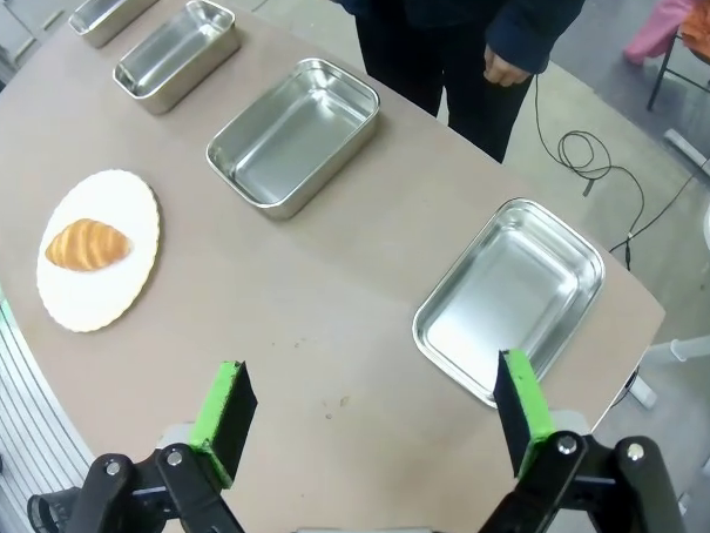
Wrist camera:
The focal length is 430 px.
Q1. the depth at the surface at [708, 278]?
Options: 31.2 in | 47.0 in
A1. 47.0 in

Q2. Could you check which is nearer to the camera, the surface at [675, 518] or the surface at [534, 290]?
Options: the surface at [675, 518] | the surface at [534, 290]
A2. the surface at [675, 518]

Q3. In three-dimensional space, how far apart are the surface at [675, 518] and the surface at [534, 290]?
Options: 10.0 in | 14.6 in
A3. 14.6 in

Q4. Of the two, the surface at [184, 308] and the surface at [473, 409], which one is farther back?
Options: the surface at [473, 409] | the surface at [184, 308]
A4. the surface at [184, 308]

